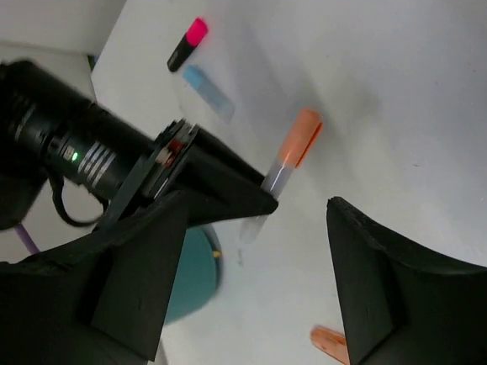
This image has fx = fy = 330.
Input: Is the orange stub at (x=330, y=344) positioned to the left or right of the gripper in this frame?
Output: Right.
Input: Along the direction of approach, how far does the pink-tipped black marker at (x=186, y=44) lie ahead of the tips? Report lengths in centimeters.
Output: 37.7 cm.
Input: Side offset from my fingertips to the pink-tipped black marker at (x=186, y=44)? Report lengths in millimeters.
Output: Left by 122 mm.
